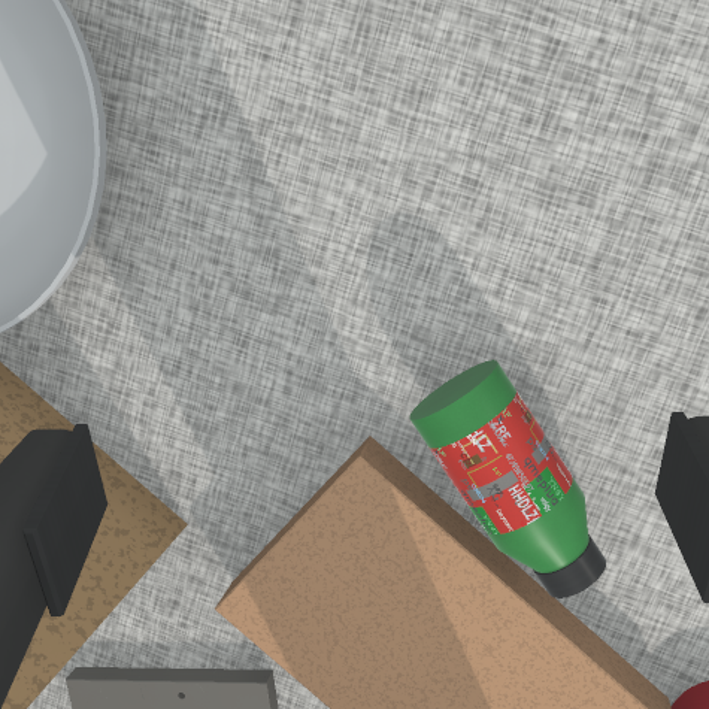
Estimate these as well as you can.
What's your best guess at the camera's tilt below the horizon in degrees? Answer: 71°.
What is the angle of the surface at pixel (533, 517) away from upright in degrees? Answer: 80°.
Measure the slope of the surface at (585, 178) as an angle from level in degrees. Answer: 0°.
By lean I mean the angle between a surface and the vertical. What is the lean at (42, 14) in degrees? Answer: 66°.
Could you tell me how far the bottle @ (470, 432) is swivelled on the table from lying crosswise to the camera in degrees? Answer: 55°.
